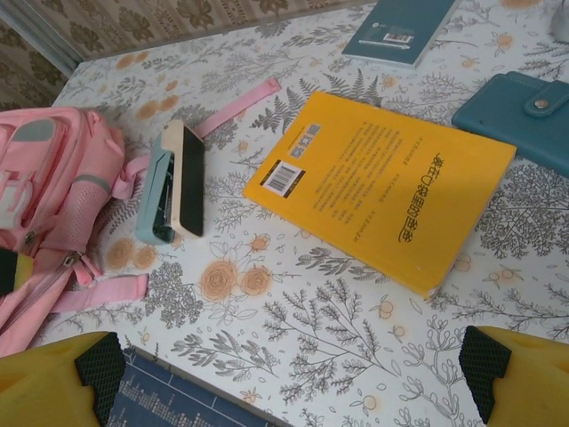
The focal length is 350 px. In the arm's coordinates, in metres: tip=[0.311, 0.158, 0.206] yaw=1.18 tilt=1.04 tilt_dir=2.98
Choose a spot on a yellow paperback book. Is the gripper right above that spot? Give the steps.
Yellow paperback book: at (382, 191)
Going straight down, the gripper lands at: (388, 394)
Offset right in the image ≈ 0.024 m
Offset up in the image ≈ 0.156 m
Image right, in the arm's axes = (cos(yaw), sin(yaw)) = (cos(1.18), sin(1.18)) = (0.381, 0.925)
Image up, in the arm's axes = (-sin(yaw), cos(yaw)) = (-0.925, 0.381)
Move = offset right · image right + offset up · image up = 0.024 · (0.381, 0.925) + 0.156 · (-0.925, 0.381) = (-0.135, 0.082) m
Target = tip + move = (0.311, 0.158) + (-0.135, 0.082) = (0.176, 0.240) m
Distance to move = √((-0.135)² + 0.082²) = 0.158 m
Lined up (within 0.02 m)? 0.158 ≥ 0.02, so no
